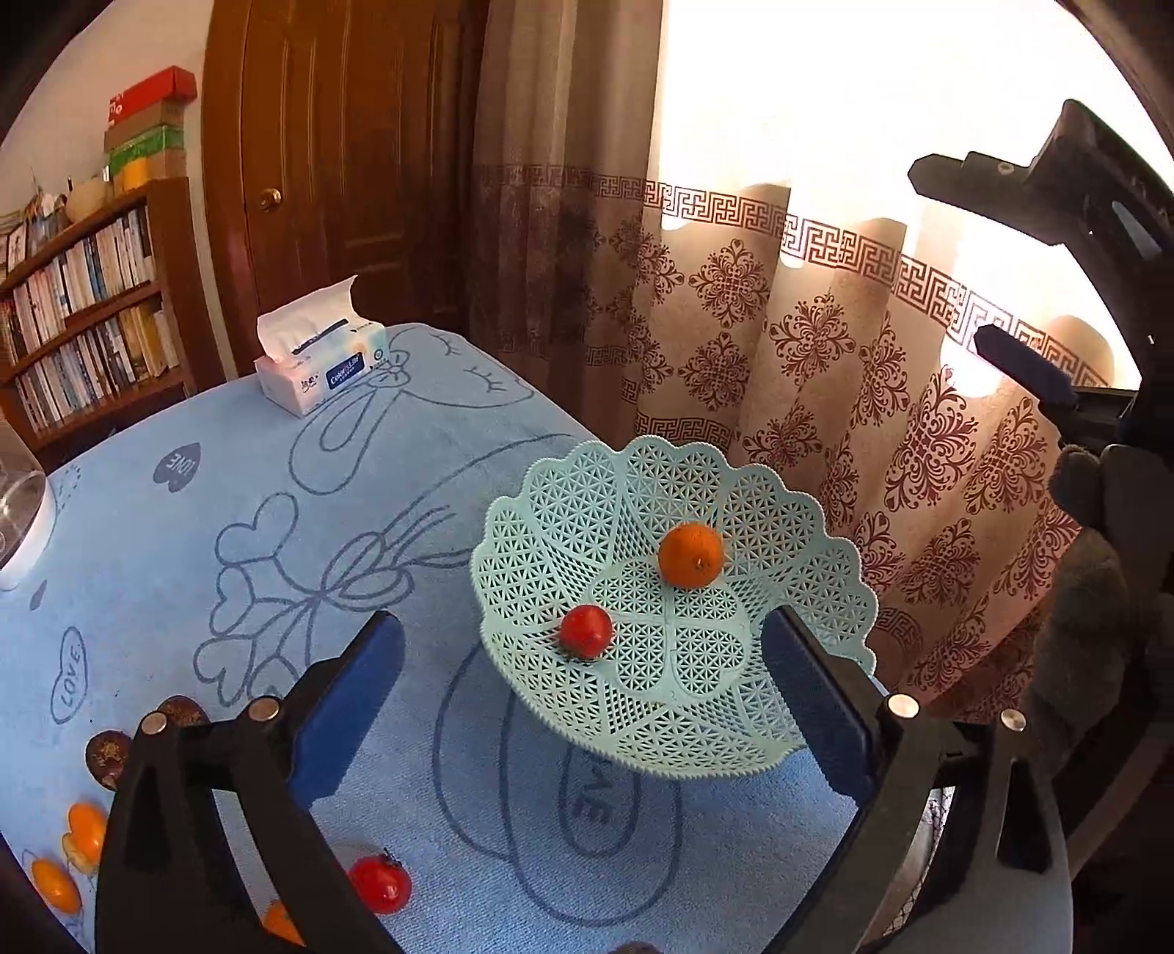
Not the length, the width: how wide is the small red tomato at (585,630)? 2.7 cm
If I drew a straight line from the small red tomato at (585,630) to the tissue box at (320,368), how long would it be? 34.7 cm
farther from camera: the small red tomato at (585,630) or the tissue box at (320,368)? the tissue box
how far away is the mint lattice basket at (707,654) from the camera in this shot 23.2 cm
